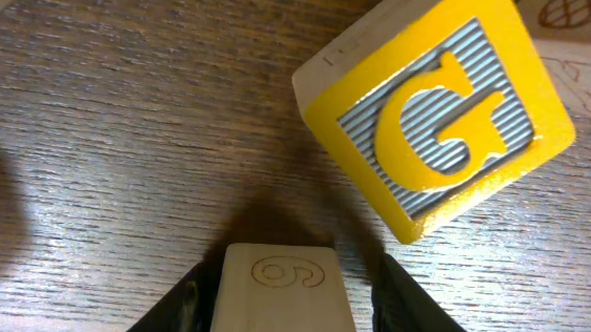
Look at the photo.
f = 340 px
Comparing the surface at column 52, row 62 and the surface at column 505, row 71, the smaller distance from the camera belongs to the surface at column 505, row 71.
Of the surface at column 501, row 326 and the surface at column 342, row 297, the one nearer the lens is the surface at column 342, row 297.
Relative to the camera, the surface at column 527, row 204 sits at a depth of 9.1 cm.
The 3D distance between the surface at column 501, row 326 and the surface at column 206, row 67 comes to 11.6 cm.
The distance from the camera to the surface at column 281, row 53 comes out to 7.2 cm.
The surface at column 206, row 67 lies at roughly 7.3 cm from the camera.
